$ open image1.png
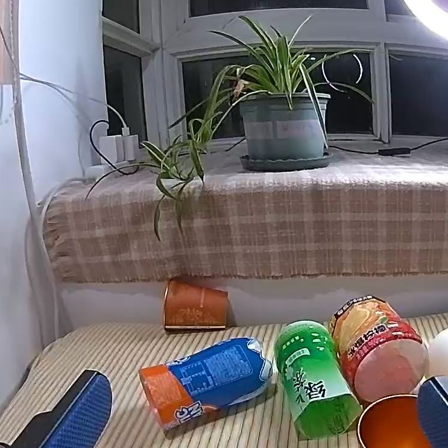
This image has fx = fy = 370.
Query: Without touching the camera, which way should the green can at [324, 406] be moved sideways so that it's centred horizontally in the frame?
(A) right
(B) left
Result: B
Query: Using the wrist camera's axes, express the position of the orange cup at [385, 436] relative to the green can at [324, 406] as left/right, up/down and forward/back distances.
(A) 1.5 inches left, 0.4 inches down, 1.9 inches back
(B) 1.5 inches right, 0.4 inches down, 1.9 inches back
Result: B
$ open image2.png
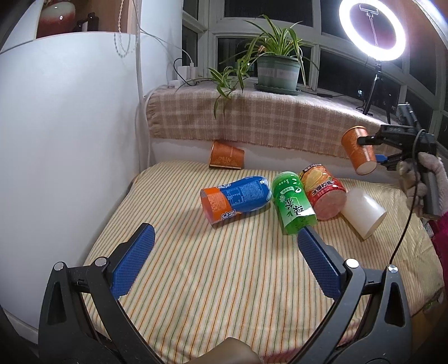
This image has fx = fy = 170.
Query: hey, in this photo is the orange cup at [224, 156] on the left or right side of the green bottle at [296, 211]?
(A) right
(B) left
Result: B
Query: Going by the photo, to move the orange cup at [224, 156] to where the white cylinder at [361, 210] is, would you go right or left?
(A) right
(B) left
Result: A
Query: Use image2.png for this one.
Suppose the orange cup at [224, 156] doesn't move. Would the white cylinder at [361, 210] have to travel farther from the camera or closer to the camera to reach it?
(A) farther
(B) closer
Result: A
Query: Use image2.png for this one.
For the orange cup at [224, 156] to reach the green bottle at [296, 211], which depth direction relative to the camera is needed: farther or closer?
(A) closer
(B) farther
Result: A
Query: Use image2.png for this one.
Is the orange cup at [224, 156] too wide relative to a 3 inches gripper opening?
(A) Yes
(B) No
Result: B
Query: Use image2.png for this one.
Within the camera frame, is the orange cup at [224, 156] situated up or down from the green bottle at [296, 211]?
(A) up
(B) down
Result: A
